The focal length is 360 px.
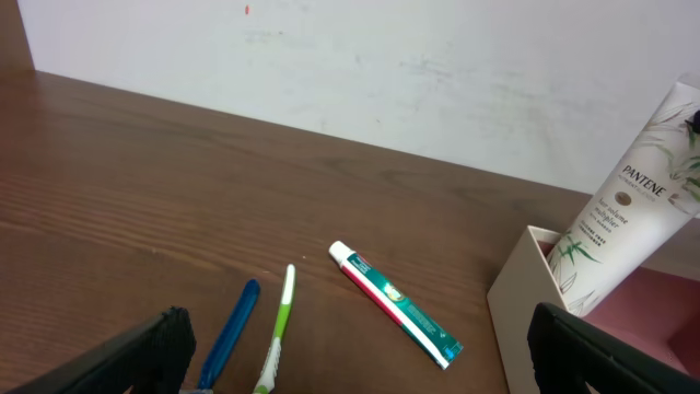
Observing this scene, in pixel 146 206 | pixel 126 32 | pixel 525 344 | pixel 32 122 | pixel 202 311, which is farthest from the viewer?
pixel 126 32

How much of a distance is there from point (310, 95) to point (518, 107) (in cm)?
33.5

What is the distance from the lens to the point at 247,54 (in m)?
0.551

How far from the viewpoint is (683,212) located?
21.6 cm

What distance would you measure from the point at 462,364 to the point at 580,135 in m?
0.472

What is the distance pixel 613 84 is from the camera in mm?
531

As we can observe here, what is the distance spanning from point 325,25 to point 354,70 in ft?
0.253

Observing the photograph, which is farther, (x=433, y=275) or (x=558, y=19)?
(x=558, y=19)

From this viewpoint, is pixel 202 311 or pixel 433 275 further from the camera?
pixel 433 275

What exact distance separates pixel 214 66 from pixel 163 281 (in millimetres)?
397

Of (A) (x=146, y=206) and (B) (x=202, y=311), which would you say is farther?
(A) (x=146, y=206)

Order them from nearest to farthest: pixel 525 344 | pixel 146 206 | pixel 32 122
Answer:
pixel 525 344
pixel 146 206
pixel 32 122

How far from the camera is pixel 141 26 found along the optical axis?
54.3cm

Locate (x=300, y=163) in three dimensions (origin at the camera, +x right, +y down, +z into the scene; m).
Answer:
(-0.076, -0.049, 0.510)

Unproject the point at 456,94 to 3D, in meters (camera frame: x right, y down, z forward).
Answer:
(0.163, -0.163, 0.558)

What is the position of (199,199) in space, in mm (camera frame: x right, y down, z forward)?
(-170, 2, 392)

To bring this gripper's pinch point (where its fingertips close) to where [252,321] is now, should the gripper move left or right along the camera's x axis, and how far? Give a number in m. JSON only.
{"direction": "left", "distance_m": 0.078}

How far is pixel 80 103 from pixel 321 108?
0.360 metres

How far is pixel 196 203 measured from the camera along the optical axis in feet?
1.272

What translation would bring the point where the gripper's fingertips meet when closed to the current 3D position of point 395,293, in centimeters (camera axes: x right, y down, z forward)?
(3.8, 5.0, 21.4)

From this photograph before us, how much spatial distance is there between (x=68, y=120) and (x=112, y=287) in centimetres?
32.9

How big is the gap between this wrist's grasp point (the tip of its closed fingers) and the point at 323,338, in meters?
0.200

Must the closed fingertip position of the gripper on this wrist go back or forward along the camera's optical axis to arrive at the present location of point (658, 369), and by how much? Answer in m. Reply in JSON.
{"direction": "back", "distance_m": 0.037}

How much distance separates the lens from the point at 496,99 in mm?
556

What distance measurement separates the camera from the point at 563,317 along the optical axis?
0.250 ft

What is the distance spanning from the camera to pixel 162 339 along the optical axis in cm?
8.1

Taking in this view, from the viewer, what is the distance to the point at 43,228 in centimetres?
31.3
